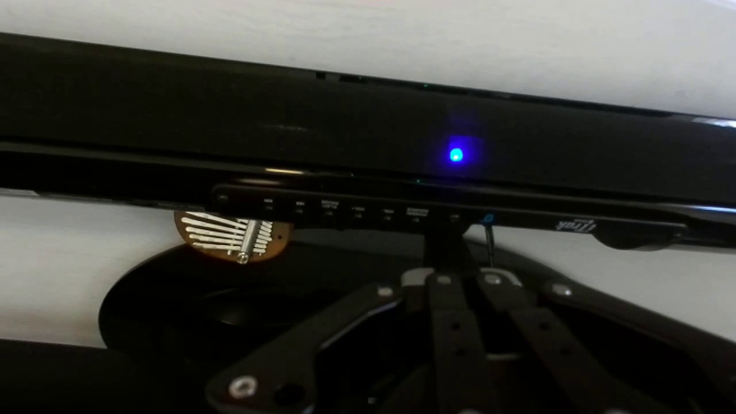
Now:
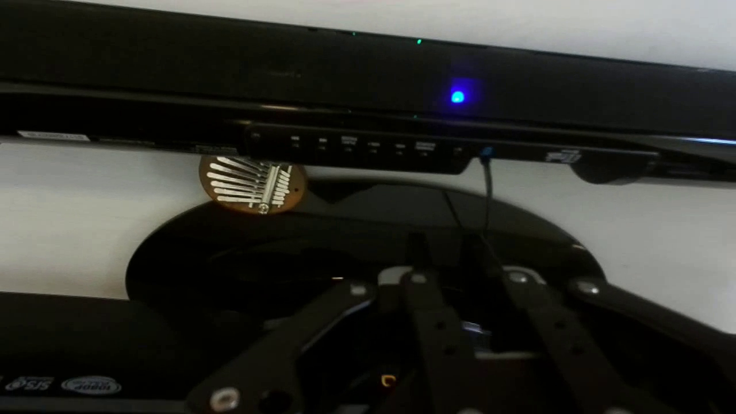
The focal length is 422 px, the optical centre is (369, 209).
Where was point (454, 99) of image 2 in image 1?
[451, 158]
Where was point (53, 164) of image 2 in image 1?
[19, 200]
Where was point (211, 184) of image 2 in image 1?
[187, 229]
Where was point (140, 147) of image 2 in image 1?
[97, 202]
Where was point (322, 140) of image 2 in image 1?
[299, 203]
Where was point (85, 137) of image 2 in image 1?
[33, 192]
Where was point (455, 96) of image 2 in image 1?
[452, 155]
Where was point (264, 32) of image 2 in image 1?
[240, 77]
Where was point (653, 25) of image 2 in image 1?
[681, 69]
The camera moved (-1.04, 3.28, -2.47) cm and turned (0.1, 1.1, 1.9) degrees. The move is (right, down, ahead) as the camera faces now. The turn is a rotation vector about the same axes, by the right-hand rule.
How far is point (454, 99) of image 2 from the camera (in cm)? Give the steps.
Same point in image 1: (451, 158)
Lens distortion: small
Corrected for the turn = (451, 158) rotated by (-0.1, -1.1, -1.9) degrees = (441, 156)
Parallax in y = 156 − 99 = 57 px
Pixels from centre = 156 − 209 = -53 px
Depth = (focal length × move down − pixels from centre × move ahead) ÷ parallax = (422 × 3.28 − (-53) × (-2.47)) ÷ 57 = (1384.16 − 130.91) ÷ 57 = 1253.25 ÷ 57 = 22.0 cm
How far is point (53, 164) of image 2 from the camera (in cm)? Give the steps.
Same point in image 1: (19, 200)
Lens distortion: small
Corrected for the turn = (19, 200) rotated by (-0.1, -1.1, -1.9) degrees = (5, 213)
Parallax in y = 213 − 164 = 49 px
Pixels from centre = 213 − 209 = 4 px
Depth = (focal length × move down − pixels from centre × move ahead) ÷ parallax = (422 × 3.28 − 4 × (-2.47)) ÷ 49 = (1384.16 − (-9.88)) ÷ 49 = 1394.04 ÷ 49 = 28.4 cm
